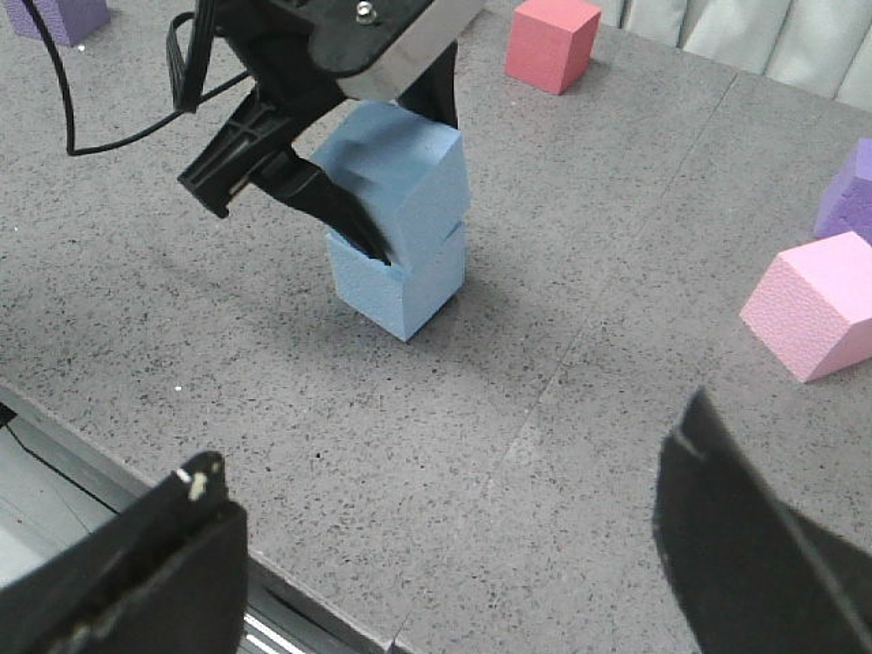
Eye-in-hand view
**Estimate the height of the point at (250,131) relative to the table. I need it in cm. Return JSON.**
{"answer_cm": 15.2}

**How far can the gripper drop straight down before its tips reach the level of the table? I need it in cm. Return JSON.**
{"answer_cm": 22.1}

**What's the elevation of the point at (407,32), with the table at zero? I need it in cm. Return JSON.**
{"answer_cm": 19.5}

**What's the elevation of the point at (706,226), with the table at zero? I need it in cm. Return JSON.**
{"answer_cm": 0.0}

